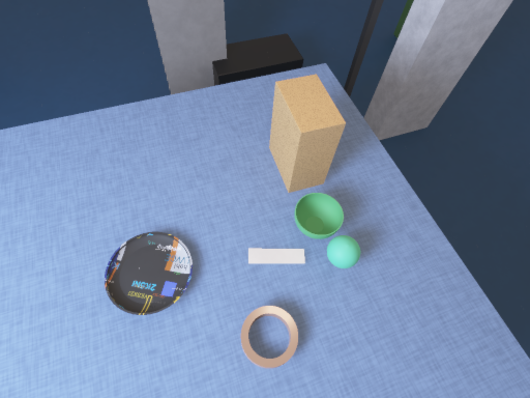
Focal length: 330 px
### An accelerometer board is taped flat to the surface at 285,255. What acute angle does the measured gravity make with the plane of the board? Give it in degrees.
90 degrees.

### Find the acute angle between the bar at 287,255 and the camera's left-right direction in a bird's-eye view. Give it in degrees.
1 degree.

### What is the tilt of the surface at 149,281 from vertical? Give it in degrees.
90 degrees.

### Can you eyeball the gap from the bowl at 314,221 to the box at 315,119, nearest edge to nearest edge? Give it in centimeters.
4.3 cm.

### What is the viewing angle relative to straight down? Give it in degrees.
31 degrees.

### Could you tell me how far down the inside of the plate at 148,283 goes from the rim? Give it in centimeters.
1.3 cm.

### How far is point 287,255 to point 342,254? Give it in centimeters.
11.6 cm.

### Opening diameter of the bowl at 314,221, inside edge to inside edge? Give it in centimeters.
9.8 cm.

